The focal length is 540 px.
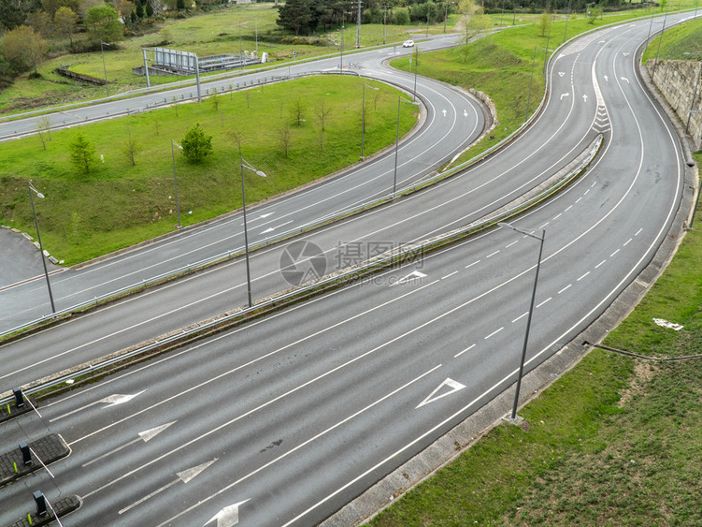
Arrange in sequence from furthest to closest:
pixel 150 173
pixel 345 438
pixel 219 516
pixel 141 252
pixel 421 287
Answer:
pixel 150 173
pixel 141 252
pixel 421 287
pixel 345 438
pixel 219 516

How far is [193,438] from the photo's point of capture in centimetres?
2936

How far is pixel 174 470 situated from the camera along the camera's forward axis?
1080 inches

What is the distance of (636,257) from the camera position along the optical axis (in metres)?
48.2

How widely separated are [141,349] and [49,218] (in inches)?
1305

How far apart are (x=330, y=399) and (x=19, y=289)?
111 ft

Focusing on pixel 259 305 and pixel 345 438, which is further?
pixel 259 305

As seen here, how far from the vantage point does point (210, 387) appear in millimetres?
33066

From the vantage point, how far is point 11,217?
61.3m

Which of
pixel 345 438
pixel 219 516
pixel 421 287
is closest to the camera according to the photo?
pixel 219 516

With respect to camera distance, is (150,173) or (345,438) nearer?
(345,438)

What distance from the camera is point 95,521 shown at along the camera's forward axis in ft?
81.2

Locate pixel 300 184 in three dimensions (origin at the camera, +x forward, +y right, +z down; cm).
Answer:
(6973, -654, -1019)

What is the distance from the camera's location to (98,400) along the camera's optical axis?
106 ft

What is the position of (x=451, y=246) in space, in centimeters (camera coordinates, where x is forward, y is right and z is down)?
(5007, 933, -157)

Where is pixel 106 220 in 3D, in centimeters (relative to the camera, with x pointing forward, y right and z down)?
(6018, -2739, -481)

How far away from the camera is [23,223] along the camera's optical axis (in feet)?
198

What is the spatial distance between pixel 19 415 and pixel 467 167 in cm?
5397

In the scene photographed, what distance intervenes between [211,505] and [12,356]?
68.6 ft

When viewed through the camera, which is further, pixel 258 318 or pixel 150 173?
pixel 150 173

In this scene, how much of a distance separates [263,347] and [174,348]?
6059 mm

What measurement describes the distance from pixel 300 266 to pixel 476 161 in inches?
1262

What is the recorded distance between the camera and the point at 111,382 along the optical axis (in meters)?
33.6
